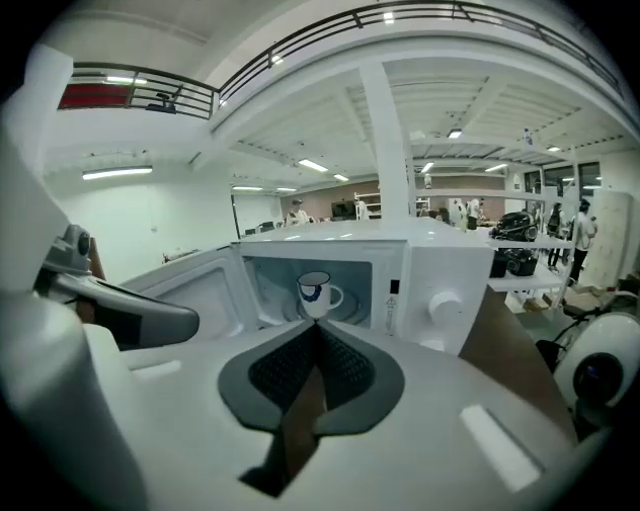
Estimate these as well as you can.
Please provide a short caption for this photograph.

Robot gripper at an open microwave

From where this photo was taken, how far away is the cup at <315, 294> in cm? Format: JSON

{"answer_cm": 31.1}

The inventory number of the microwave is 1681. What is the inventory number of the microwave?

1681

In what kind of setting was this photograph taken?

It was taken in a large indoor workspace with white walls and a railed upper level.

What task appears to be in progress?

The gripper appears to be placing a mug into a microwave or taking it out.

